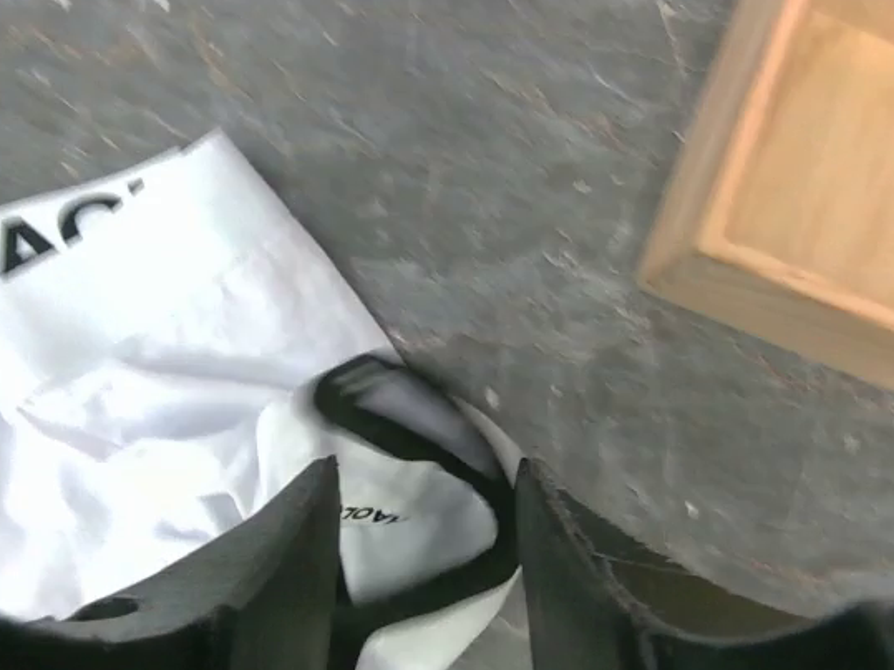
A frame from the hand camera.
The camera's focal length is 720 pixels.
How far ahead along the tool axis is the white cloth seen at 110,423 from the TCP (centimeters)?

About 3.1 cm, forward only.

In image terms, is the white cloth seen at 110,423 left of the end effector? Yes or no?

Yes.

